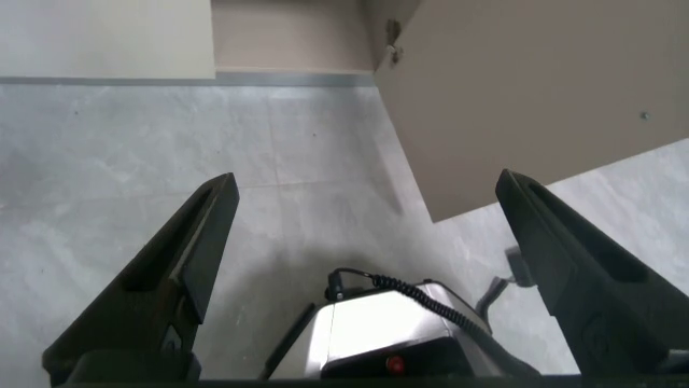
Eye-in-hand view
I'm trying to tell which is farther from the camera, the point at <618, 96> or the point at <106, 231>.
The point at <106, 231>.
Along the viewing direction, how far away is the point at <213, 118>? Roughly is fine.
About 0.84 metres.
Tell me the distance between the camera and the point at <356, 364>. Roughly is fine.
About 0.55 metres.
